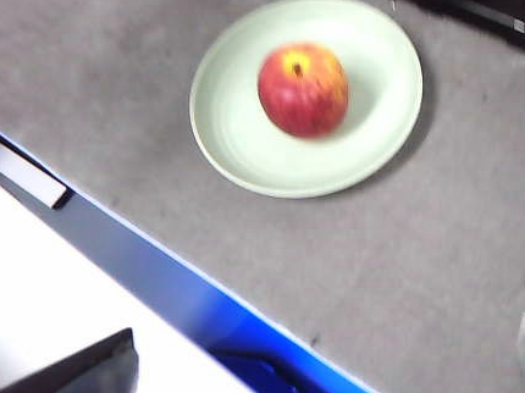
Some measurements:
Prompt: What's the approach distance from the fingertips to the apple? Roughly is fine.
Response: 313 mm

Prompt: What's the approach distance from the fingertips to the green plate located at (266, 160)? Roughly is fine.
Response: 345 mm

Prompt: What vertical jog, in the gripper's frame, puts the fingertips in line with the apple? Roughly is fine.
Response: up: 32 mm

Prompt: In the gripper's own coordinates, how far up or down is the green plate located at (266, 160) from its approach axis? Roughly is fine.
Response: down: 36 mm

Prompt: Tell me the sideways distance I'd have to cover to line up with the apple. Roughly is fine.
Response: left: 23 mm

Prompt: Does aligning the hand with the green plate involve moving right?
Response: no

